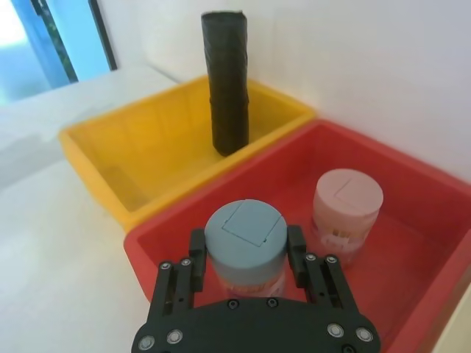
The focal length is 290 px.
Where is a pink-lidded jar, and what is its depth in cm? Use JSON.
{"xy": [349, 195], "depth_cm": 21.7}
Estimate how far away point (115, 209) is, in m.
0.235
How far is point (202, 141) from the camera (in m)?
0.404
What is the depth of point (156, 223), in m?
0.220
